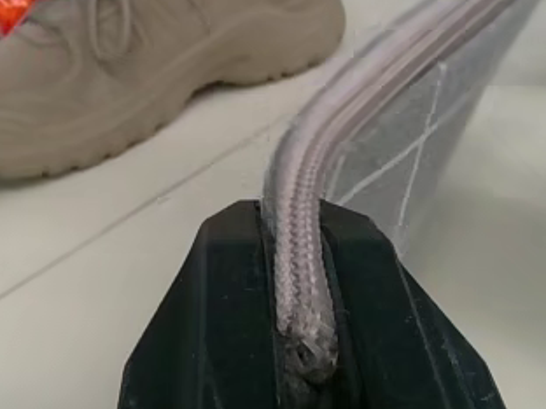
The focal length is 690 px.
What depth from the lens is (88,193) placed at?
1.049 ft

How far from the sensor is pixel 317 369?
66 mm

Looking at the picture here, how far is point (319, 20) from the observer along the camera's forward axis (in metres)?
0.404

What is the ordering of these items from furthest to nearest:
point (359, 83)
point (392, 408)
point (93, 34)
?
point (93, 34) → point (359, 83) → point (392, 408)

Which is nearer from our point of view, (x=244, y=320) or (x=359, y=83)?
(x=244, y=320)

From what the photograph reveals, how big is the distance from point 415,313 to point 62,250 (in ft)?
0.769

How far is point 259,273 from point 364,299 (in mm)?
11

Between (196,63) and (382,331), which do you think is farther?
(196,63)

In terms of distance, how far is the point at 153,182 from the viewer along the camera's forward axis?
320 mm

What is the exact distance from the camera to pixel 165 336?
0.220ft

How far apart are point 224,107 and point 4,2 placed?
0.165 m

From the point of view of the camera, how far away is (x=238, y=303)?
0.068 metres

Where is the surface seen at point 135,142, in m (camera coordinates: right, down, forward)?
(-0.071, -0.032, 0.351)

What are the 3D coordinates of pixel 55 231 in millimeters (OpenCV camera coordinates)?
(-95, 12, 294)

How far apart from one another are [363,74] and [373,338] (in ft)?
0.142

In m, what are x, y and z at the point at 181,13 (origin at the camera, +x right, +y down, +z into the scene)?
(-0.047, -0.098, 0.347)

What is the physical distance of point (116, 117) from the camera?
338 millimetres

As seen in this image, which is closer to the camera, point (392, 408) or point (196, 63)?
point (392, 408)

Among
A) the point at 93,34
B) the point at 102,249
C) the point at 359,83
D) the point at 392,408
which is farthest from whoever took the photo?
the point at 93,34

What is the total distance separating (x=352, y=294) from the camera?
6.9cm

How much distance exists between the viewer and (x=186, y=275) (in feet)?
0.242

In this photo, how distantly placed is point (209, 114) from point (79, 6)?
9.0cm

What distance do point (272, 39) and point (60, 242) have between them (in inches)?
6.71
